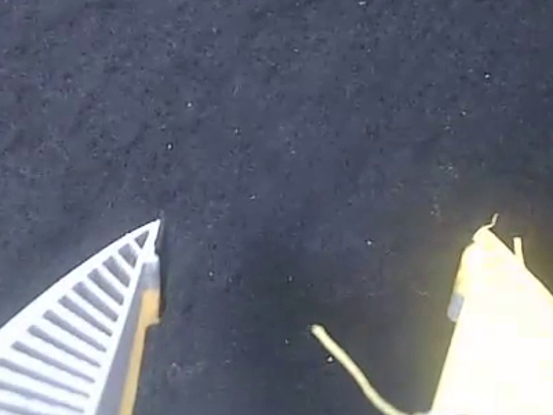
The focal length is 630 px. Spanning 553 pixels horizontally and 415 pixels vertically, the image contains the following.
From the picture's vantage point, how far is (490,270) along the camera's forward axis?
0.386 ft

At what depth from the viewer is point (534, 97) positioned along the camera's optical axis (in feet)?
0.62

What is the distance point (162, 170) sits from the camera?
178mm

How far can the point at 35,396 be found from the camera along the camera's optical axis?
88 millimetres

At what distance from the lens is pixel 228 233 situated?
6.99 inches

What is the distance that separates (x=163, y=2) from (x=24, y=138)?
58mm

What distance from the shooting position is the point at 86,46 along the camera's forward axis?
7.09 inches

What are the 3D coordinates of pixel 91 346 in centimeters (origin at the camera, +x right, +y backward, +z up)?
(-2.9, -9.8, -2.2)

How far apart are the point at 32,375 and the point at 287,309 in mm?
94

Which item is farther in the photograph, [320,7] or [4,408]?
[320,7]

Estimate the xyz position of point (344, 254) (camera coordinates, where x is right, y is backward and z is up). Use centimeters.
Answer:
(1.9, -18.0, -1.3)

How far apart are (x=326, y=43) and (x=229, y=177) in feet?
0.17

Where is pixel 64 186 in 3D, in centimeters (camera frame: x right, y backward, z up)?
(-6.0, -17.5, 0.6)

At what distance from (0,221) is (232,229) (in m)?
0.07

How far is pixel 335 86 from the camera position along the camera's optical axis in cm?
18.5

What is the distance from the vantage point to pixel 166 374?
172 millimetres

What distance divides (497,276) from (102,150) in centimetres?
11.2

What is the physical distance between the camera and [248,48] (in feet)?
0.60

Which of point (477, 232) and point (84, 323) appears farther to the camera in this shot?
point (477, 232)

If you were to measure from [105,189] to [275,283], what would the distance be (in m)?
0.06
